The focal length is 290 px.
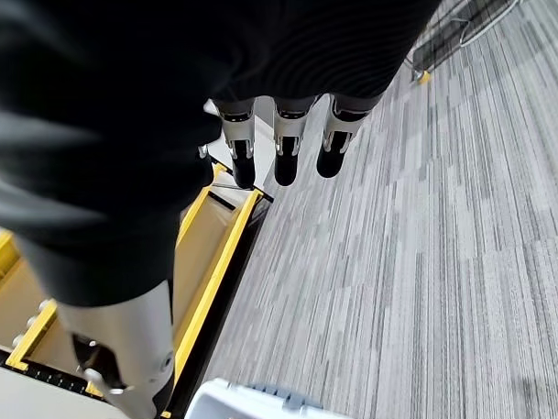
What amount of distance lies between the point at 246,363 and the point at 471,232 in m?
0.970

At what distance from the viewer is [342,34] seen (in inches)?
2.81

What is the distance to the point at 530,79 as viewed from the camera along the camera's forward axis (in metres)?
0.799

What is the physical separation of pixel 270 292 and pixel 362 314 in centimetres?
62.4

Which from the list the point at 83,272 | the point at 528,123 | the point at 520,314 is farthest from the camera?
the point at 528,123

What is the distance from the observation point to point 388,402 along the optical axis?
60.1 cm

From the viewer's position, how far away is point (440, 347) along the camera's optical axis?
0.584m

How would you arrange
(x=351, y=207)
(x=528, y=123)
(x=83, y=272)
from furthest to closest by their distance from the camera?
(x=351, y=207), (x=528, y=123), (x=83, y=272)

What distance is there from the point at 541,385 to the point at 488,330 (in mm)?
112

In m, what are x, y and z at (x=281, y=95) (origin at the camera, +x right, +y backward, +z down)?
(0.001, -0.091, -0.034)

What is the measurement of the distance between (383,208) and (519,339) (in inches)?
22.07

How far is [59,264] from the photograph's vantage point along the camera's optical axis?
2.35 inches

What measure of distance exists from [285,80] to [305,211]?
1.464m

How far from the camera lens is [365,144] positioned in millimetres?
1405

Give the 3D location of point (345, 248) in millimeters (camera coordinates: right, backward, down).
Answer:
(243, -1052, 141)

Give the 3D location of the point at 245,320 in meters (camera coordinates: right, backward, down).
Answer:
(-0.170, -1.416, 0.557)

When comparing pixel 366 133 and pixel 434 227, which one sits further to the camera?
pixel 366 133

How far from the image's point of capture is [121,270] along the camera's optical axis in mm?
64

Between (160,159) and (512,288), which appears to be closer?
(160,159)

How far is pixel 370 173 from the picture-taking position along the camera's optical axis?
120.9 centimetres

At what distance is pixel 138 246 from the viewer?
0.064 metres

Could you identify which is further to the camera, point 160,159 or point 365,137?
point 365,137

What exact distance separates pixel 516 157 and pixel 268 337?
3.200 feet
